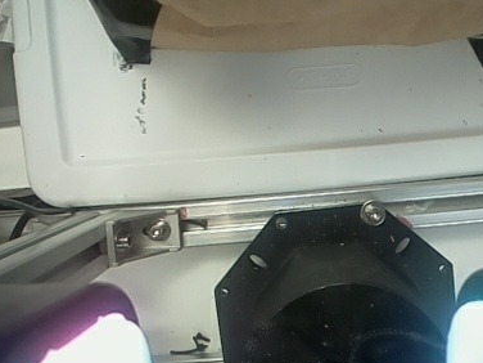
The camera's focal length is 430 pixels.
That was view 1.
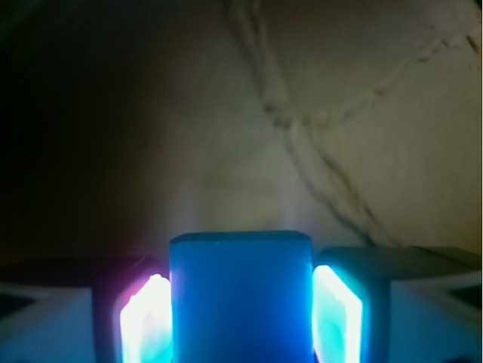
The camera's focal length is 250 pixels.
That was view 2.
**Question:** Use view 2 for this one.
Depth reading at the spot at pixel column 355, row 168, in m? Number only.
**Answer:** 0.083

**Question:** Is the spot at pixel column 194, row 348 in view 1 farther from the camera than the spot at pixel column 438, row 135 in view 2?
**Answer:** Yes.

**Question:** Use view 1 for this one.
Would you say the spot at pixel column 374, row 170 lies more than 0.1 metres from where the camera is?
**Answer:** Yes.

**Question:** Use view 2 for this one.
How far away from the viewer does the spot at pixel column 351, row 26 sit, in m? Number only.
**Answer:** 0.086

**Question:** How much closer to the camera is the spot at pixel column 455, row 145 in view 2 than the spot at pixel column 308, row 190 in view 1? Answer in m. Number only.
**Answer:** 0.202

